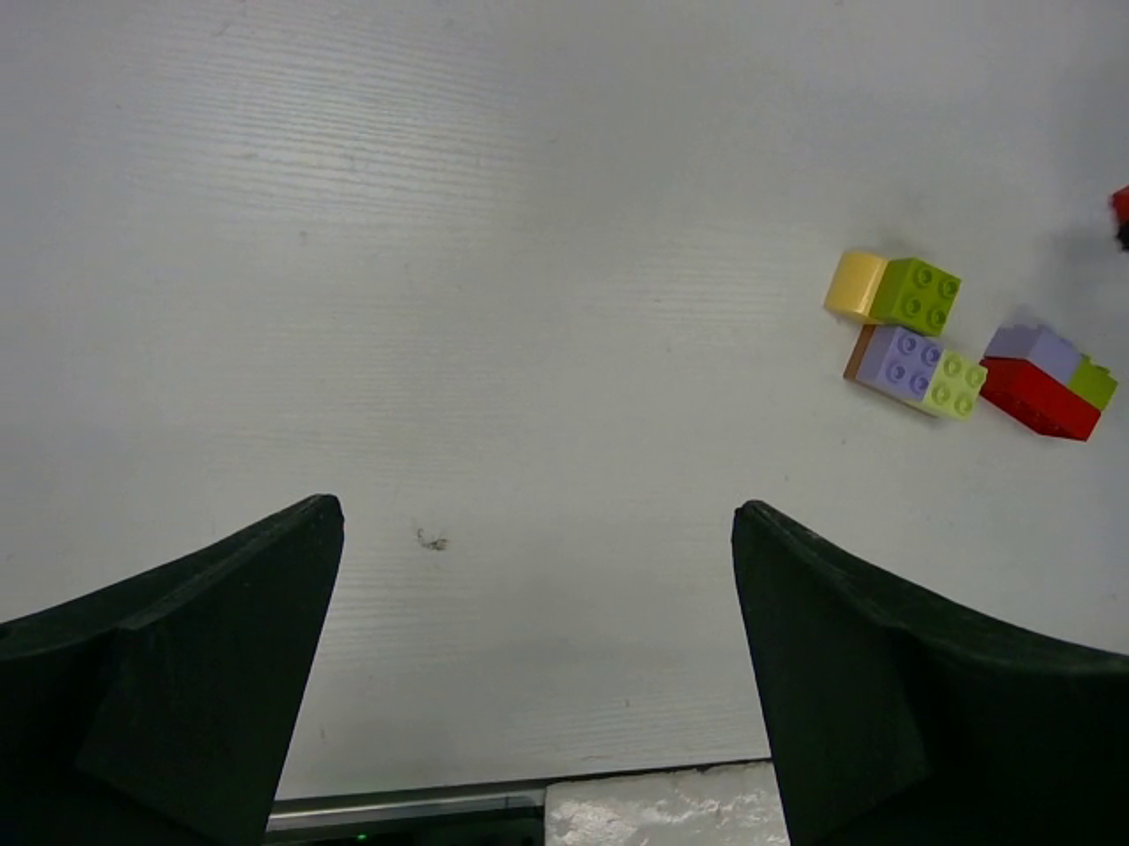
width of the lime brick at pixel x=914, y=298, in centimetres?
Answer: roughly 4 cm
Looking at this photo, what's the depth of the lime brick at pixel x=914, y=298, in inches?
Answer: roughly 14 in
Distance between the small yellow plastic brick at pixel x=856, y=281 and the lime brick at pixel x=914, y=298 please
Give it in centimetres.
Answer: roughly 3 cm
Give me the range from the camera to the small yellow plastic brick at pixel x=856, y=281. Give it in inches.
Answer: roughly 14 in
